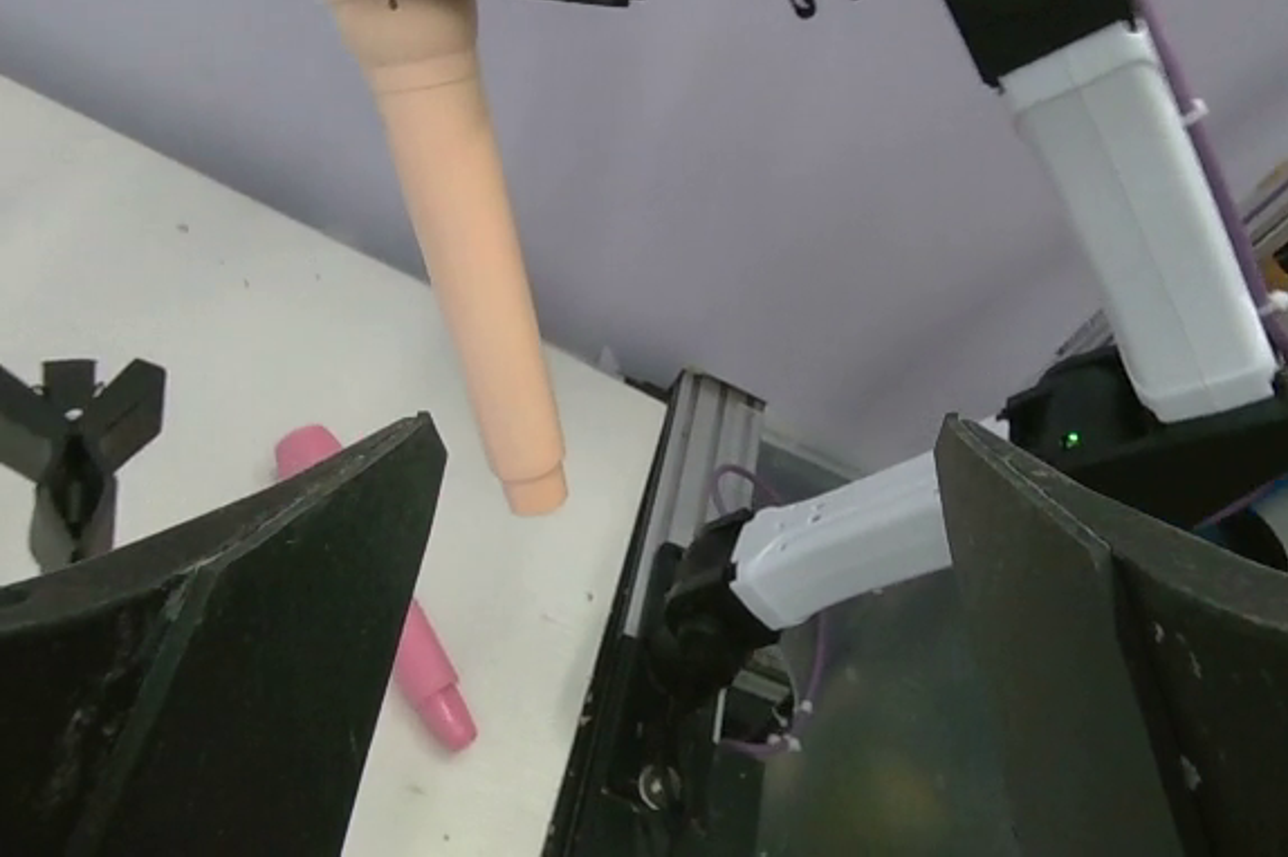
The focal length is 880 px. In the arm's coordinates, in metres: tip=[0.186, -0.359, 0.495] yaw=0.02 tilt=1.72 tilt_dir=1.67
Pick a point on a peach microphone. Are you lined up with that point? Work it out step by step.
Peach microphone: at (411, 37)
Where the gripper would land if lowered vertically: below the picture
Offset right in the picture ~ -0.081 m
Offset up in the picture ~ 0.155 m
Picture right, in the arm's axes = (cos(yaw), sin(yaw)) = (cos(0.02), sin(0.02)) = (1.000, 0.020)
Picture up, in the arm's axes = (-sin(yaw), cos(yaw)) = (-0.020, 1.000)
Move = offset right * picture right + offset up * picture up = -0.081 * (1.000, 0.020) + 0.155 * (-0.020, 1.000) = (-0.084, 0.153) m
Goal = tip + move = (0.186, -0.359) + (-0.084, 0.153) = (0.102, -0.206) m
Length of the move = sqrt((-0.084)**2 + 0.153**2) = 0.175 m
Lined up (within 0.02 m)? 0.175 >= 0.02, so no
